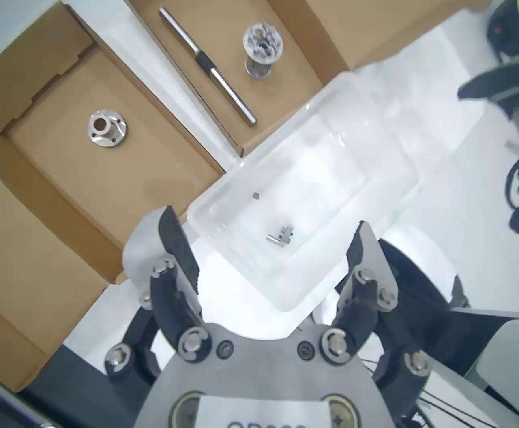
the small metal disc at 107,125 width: 0.056 m
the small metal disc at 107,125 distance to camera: 0.273 m
